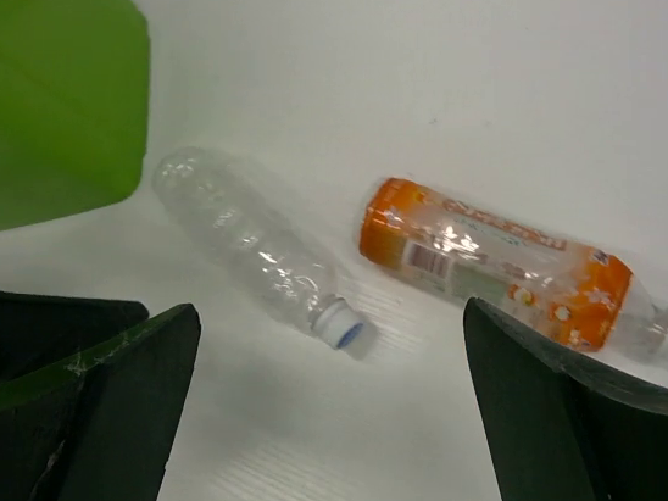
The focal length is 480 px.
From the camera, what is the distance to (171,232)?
444 millimetres

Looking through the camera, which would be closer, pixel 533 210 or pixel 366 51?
pixel 533 210

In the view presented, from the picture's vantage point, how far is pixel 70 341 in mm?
240

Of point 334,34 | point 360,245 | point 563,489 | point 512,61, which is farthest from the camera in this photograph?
point 334,34

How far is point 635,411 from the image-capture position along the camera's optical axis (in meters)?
0.064

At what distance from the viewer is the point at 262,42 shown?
47.9 cm

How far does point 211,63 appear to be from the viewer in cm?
49.0

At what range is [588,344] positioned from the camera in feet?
0.923

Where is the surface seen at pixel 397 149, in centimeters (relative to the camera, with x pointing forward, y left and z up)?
(40.3, -5.4, 8.5)

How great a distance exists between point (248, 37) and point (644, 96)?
36.2cm

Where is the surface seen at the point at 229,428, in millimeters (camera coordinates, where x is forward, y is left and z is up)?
(376, 81, -138)

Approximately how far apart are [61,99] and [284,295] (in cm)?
23.8

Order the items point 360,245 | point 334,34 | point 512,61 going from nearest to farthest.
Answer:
point 360,245 → point 512,61 → point 334,34

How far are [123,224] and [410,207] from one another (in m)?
0.289

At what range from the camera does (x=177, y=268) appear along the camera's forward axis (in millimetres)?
431

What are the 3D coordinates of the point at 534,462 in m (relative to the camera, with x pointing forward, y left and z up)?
(0.093, -0.039, -0.042)

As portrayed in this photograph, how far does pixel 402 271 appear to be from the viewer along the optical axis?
334 millimetres

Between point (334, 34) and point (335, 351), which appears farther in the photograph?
point (334, 34)

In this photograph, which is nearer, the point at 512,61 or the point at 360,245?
the point at 360,245

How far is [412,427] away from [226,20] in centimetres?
43.4

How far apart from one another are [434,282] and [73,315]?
21.5cm

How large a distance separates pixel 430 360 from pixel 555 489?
0.267m

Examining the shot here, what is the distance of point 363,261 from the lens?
0.383 meters
